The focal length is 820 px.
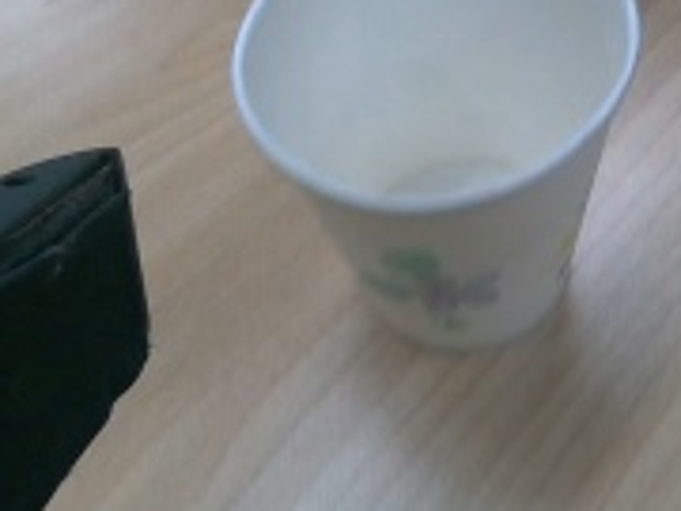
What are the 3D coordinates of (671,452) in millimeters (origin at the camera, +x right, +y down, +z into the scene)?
(73, 44, 175)

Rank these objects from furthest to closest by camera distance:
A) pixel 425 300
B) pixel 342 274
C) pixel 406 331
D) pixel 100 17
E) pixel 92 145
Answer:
pixel 100 17, pixel 92 145, pixel 342 274, pixel 406 331, pixel 425 300

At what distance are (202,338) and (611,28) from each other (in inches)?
4.90

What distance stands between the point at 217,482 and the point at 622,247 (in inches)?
4.35

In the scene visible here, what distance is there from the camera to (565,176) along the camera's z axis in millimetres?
130

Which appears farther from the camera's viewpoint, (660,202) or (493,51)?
(660,202)

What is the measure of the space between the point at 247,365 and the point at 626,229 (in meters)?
0.100

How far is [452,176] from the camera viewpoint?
0.218m

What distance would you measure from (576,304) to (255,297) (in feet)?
0.264

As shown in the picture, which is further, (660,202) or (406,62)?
(660,202)

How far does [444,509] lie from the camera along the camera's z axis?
180mm

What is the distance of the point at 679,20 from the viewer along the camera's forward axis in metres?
0.235

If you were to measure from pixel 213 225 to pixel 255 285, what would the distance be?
0.076ft

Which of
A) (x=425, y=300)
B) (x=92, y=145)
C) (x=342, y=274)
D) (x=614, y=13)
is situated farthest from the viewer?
(x=92, y=145)

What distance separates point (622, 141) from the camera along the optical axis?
8.55 inches

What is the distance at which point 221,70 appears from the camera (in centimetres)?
25.8

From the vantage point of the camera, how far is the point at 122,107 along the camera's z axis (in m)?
0.257

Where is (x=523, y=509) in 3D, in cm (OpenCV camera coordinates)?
(4.0, 5.4, 17.6)

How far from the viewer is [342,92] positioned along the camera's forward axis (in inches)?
7.10

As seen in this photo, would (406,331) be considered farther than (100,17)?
No

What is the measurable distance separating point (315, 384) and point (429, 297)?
0.047m

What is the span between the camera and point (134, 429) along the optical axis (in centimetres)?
20.5

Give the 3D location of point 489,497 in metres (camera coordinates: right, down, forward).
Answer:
(0.033, 0.052, 0.179)
